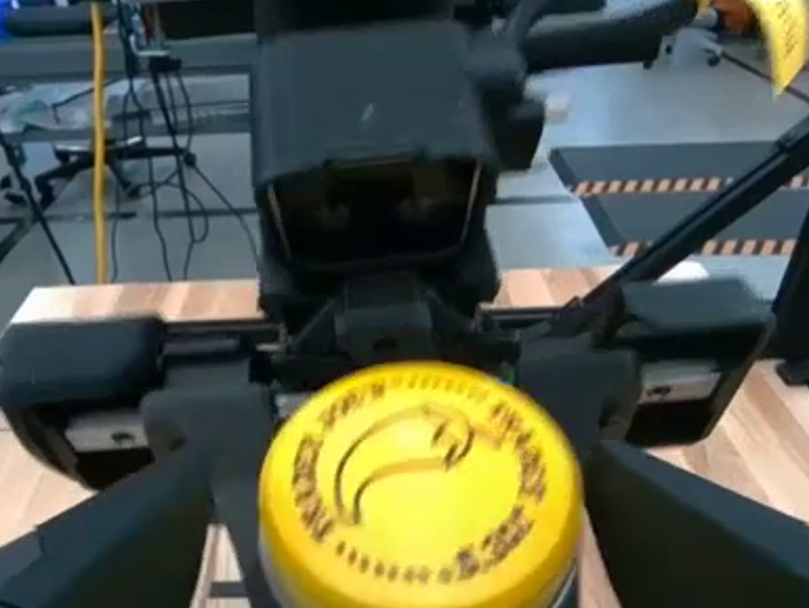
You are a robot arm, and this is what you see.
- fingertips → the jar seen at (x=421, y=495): 11 mm.
